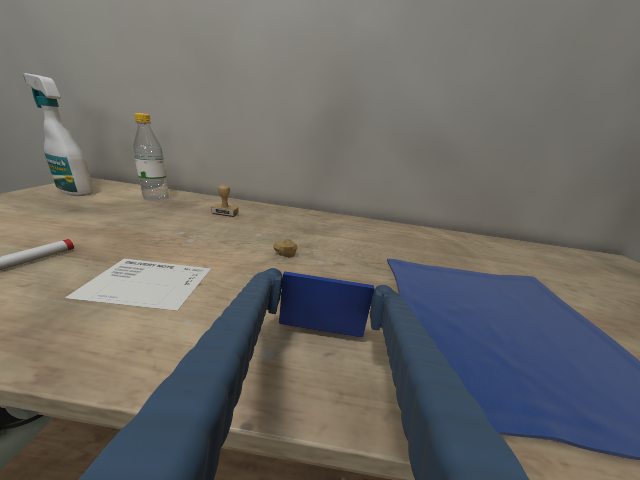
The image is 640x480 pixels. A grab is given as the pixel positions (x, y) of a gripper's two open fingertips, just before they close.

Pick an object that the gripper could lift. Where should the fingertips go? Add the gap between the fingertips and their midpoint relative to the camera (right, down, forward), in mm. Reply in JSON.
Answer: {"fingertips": [[264, 253], [305, 251]], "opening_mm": 83, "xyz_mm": [-70, 25, 490]}

